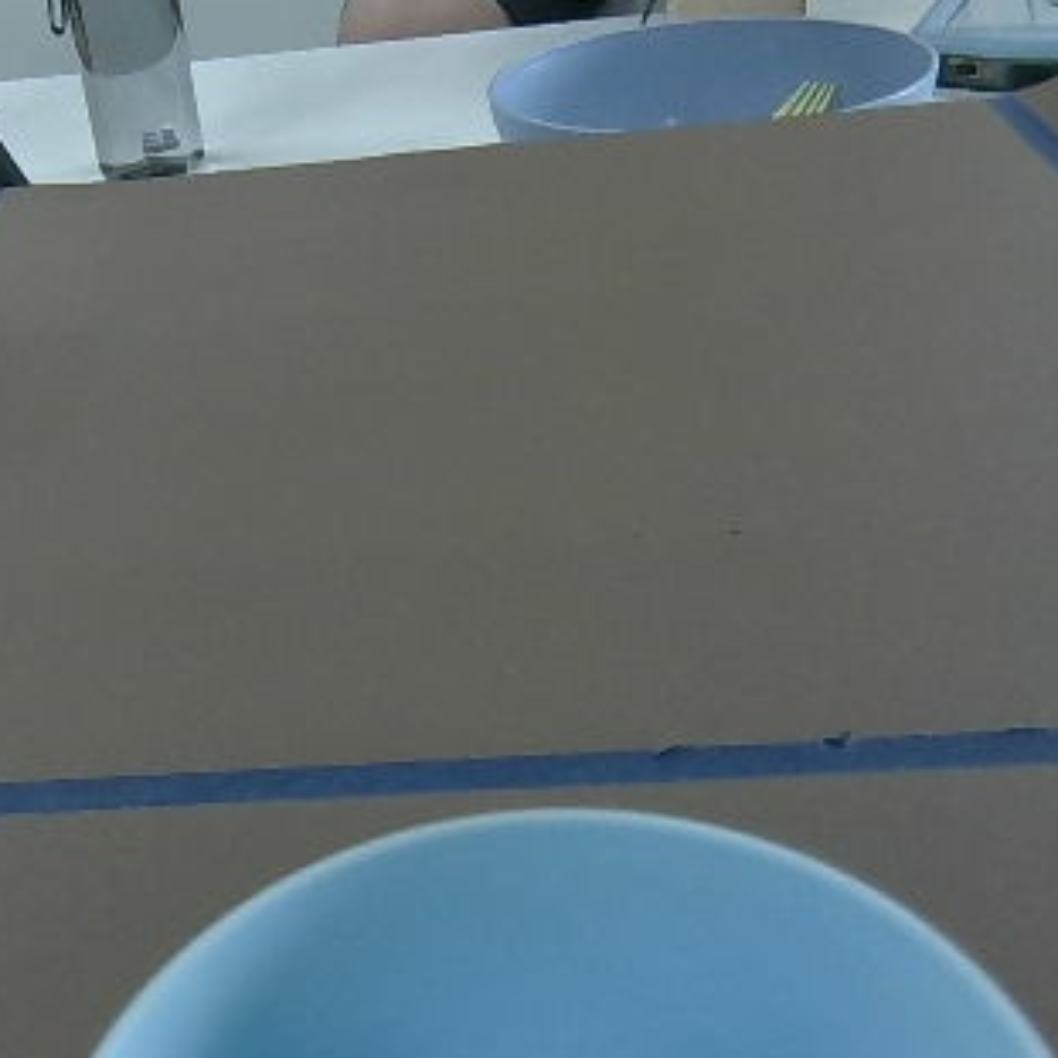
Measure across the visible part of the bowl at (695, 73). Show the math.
Actual size ~ 19.8 cm
Edge pixels: (489, 92), (933, 52)
Size in the image = sqrt((933 - 489)**2 + (92 - 52)**2) = 446 px
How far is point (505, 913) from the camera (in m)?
0.146
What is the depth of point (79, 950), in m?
0.267
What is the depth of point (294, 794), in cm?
29.6
